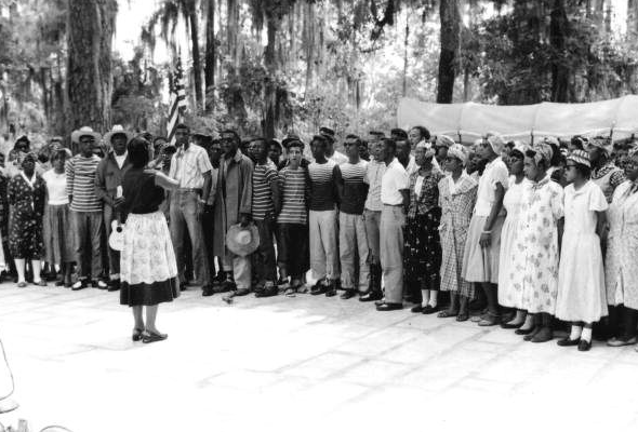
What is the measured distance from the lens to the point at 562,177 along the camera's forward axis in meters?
6.91

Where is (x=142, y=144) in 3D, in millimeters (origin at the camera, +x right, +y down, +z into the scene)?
(-1492, -607, 6424)

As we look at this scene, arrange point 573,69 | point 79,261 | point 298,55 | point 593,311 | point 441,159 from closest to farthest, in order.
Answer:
point 593,311 → point 441,159 → point 79,261 → point 573,69 → point 298,55

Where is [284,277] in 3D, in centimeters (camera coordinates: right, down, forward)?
(-42, 76, 943)

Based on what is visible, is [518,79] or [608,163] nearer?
[608,163]

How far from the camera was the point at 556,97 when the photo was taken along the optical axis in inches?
605

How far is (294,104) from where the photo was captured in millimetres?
21691

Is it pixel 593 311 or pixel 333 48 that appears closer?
pixel 593 311

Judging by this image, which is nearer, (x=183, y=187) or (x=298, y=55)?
(x=183, y=187)

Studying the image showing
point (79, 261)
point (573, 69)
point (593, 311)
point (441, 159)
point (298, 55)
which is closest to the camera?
point (593, 311)

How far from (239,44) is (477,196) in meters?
14.3

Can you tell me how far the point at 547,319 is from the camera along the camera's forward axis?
6.67 m

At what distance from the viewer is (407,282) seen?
27.0 ft

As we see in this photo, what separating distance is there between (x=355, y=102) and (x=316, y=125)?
1.37m

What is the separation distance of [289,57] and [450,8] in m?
7.52

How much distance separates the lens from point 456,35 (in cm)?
1287

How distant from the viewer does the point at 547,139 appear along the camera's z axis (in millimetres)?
7482

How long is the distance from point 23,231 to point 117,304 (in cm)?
218

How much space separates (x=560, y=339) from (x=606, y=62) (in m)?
10.9

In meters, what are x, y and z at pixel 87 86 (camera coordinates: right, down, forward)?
(-3.52, -1.96, 11.55)

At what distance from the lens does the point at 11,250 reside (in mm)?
9912

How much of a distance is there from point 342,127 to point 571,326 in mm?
19528

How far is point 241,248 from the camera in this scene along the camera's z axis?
345 inches
